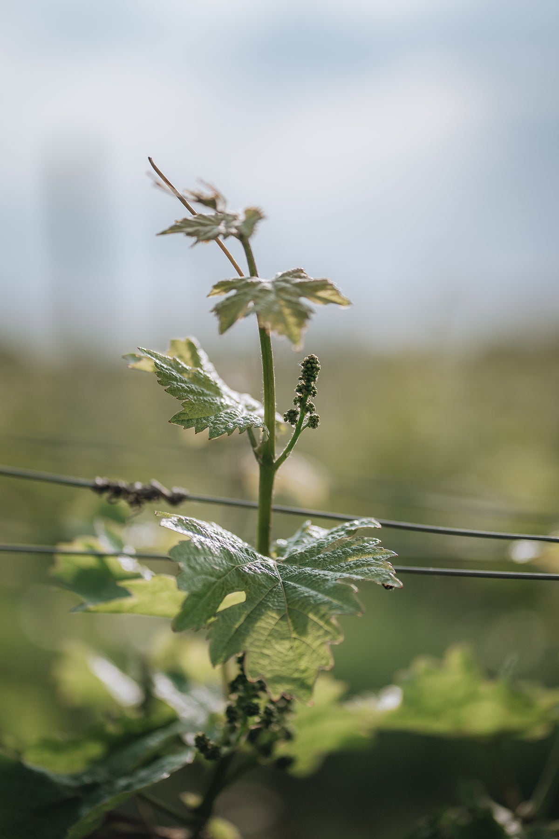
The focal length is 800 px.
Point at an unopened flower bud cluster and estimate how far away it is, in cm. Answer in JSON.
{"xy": [250, 722], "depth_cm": 33.5}
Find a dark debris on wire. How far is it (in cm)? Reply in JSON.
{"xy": [138, 491], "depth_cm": 41.4}
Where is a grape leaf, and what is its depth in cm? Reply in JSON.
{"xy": [275, 597], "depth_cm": 30.4}
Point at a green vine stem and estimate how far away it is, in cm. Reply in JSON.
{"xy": [271, 429], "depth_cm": 33.1}
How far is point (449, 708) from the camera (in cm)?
41.8
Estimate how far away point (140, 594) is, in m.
0.345
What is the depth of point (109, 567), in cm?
38.6
